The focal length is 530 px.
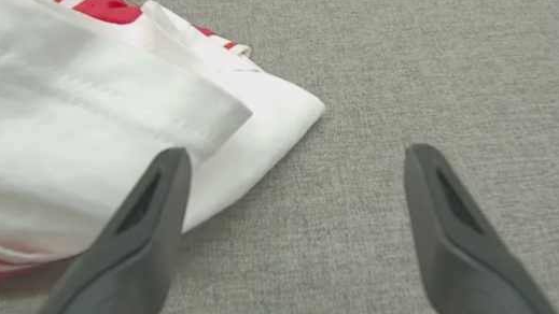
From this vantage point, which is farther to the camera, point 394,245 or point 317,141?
point 317,141

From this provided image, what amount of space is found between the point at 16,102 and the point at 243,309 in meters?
0.077

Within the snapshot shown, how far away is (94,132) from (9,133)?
0.019 m

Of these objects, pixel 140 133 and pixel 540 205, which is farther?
pixel 540 205

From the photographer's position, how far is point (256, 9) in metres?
0.241

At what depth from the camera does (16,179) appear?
0.122m

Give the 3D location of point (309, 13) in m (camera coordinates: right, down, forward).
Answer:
(0.014, -0.066, 0.237)

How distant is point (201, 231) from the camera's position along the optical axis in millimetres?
161

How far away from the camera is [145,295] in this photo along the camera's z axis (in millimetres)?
83

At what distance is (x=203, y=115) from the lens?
133mm

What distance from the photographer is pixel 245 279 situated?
0.151 m

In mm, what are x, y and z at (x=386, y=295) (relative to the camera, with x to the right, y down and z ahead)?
(29, 37, 147)

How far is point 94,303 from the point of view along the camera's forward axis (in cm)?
7.3

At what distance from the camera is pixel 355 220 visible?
0.162 meters

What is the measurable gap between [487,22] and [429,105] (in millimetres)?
66

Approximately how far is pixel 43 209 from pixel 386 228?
3.70 inches

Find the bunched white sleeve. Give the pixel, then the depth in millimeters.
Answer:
(53, 159), 125 millimeters

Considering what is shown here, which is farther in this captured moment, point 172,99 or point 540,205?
point 540,205
